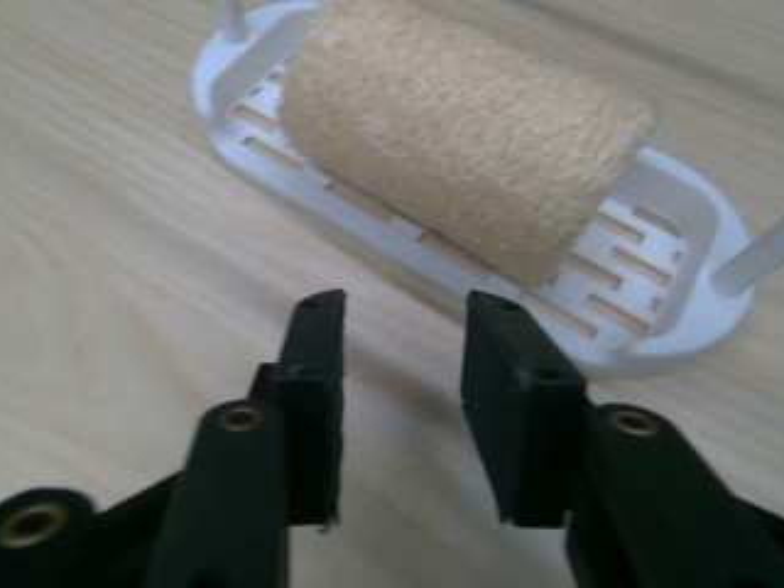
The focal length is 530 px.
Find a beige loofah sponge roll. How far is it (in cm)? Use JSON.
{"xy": [488, 138], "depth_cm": 11.6}
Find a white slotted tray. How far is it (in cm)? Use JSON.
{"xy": [633, 312], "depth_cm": 14.3}
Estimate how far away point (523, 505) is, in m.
0.08
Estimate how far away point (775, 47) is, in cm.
19.0
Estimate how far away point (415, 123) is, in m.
0.12
